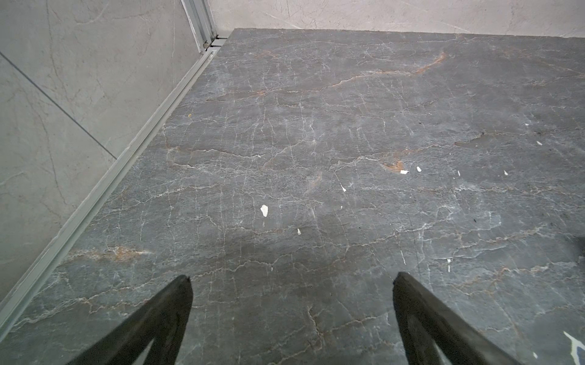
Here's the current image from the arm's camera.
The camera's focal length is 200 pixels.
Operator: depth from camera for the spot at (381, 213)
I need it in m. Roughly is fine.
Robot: 0.17 meters
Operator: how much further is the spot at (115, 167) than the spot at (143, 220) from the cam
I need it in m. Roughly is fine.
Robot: 0.09 meters
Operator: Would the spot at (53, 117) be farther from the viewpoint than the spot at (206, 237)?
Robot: Yep
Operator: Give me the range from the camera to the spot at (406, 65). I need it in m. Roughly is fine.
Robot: 0.28 meters
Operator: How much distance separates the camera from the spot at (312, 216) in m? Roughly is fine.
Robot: 0.17 meters
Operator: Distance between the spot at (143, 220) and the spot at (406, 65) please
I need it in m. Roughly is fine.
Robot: 0.35 meters
